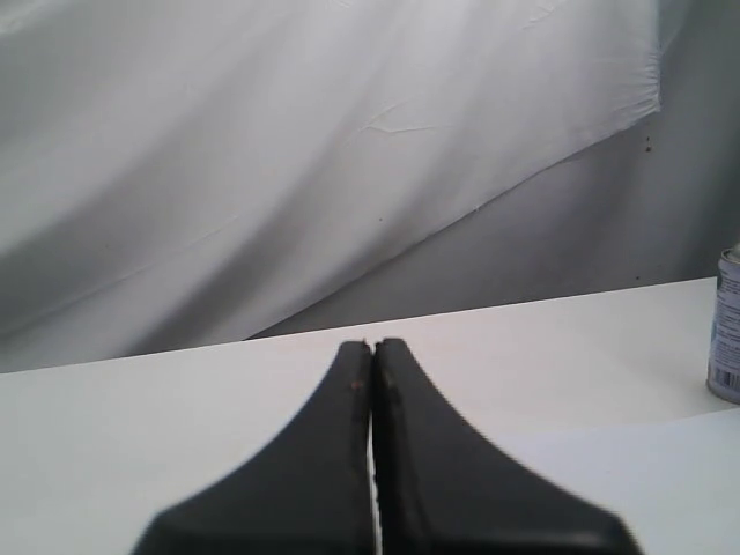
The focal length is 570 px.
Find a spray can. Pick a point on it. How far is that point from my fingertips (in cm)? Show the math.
Where the fingertips would meet: pixel (375, 403), depth ~ 12.0 cm
Spray can: pixel (727, 326), depth ~ 50.6 cm
Ahead = object depth - fingertip depth = 50.6 - 12.0 = 38.6 cm
Right of the fingertips ~ 31.5 cm
Down from the fingertips ~ 3.4 cm
Total distance = sqrt(ahead**2 + right**2 + down**2) = sqrt(38.6**2 + 31.5**2 + 3.4**2) = 49.9 cm
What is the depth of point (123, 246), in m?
0.84
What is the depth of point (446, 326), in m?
0.71
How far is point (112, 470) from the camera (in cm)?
50.5
